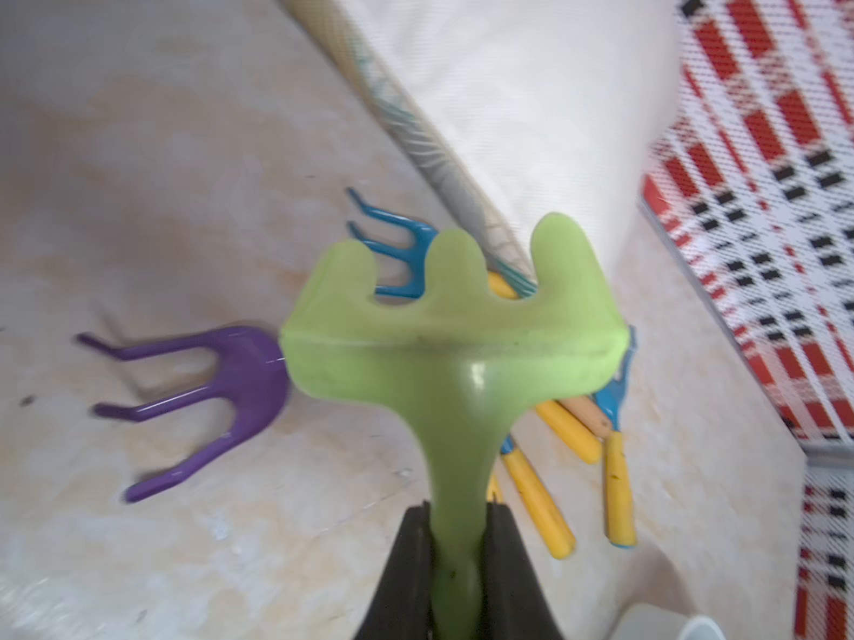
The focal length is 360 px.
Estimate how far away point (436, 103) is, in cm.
21.5
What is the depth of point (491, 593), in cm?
6.5
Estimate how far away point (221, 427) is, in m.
0.224
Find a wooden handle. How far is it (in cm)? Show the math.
Pixel: (541, 506)
Endpoints: (510, 452), (568, 555)
Size in pixels = √((568 − 510)² + (555 − 452)²) = 118 px
True size ≈ 9.8 cm
Distance from the camera = focal length × true size / size in pixels = 360 × 9.8 / 118 = 29.9 cm
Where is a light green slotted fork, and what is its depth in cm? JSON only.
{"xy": [458, 358], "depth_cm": 7.2}
